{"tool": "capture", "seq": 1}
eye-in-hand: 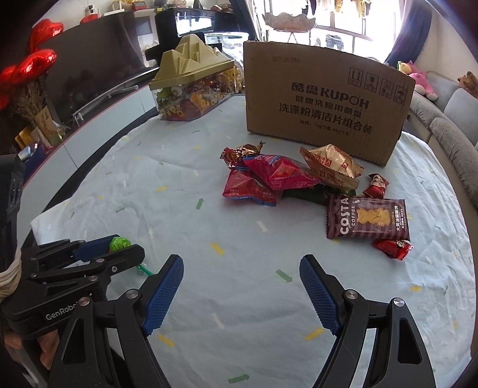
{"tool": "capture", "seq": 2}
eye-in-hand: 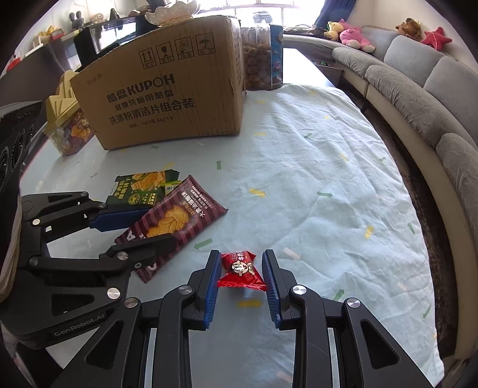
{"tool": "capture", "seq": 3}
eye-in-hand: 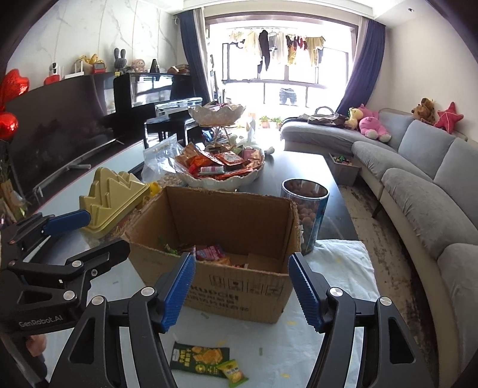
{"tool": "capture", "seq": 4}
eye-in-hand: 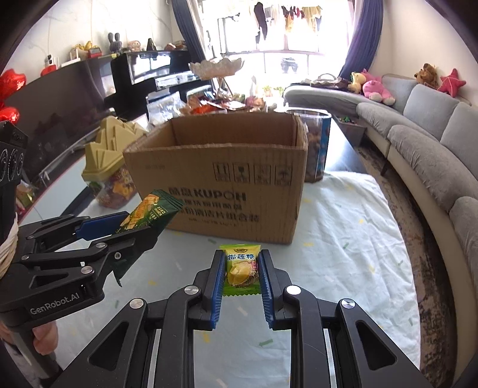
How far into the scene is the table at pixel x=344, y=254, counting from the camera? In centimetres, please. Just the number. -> 23.6
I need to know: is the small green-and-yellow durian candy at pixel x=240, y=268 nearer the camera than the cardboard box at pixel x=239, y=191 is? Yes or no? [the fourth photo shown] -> Yes.
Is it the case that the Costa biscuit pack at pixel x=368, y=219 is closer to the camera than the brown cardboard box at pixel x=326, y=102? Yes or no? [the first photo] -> Yes.
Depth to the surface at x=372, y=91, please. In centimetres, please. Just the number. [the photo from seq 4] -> 140.9
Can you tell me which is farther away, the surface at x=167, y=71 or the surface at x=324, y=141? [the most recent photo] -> surface at x=167, y=71
